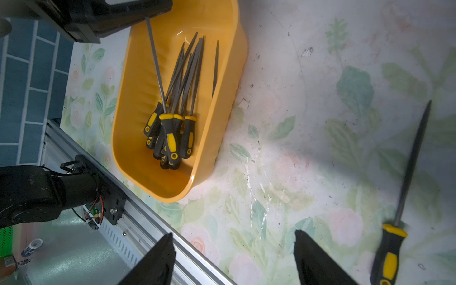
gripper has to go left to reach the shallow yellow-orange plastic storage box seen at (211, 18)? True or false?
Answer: true
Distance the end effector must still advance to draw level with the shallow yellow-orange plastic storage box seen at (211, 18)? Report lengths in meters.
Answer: 0.232 meters
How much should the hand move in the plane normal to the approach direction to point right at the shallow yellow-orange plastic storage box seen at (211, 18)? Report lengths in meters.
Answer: 0.028 meters left and 0.141 meters up
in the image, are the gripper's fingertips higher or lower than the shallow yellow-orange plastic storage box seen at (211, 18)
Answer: lower
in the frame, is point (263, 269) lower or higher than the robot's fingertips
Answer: lower
